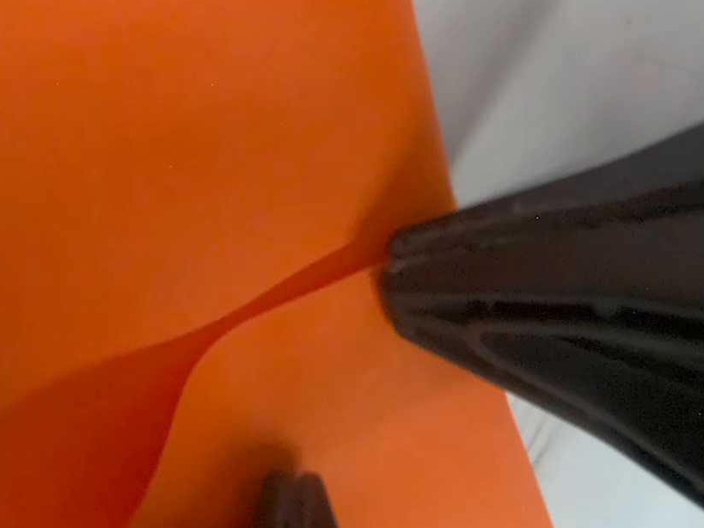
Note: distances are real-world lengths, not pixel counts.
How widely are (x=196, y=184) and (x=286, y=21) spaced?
0.024 m

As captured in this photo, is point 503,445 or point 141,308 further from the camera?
point 503,445

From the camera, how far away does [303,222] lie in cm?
8.7

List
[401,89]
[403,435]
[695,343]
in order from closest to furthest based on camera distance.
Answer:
[695,343] → [401,89] → [403,435]

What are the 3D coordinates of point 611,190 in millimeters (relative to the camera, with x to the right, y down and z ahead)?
(31, -9, 73)

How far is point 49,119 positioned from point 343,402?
6.3cm

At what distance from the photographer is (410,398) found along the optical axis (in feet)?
0.357

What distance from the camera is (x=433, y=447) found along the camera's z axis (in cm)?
11.6

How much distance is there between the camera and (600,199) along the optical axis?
0.241 feet

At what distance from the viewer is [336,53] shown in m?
0.080

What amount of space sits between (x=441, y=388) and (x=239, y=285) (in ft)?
0.151

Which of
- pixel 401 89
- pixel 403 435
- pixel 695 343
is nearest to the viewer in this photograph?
pixel 695 343

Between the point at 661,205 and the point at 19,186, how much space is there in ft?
0.249

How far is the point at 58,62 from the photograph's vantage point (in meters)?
0.063

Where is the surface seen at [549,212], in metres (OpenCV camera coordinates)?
(0.025, -0.007, 0.077)

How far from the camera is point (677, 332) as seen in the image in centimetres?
6.9

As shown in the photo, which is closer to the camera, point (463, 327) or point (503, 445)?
point (463, 327)

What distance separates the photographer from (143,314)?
79mm

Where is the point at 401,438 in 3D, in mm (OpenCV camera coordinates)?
(8, 29, 111)

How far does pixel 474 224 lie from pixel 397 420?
0.042 meters

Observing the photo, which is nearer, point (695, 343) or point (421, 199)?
point (695, 343)

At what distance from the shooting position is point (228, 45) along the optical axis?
0.238 feet

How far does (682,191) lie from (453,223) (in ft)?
0.091
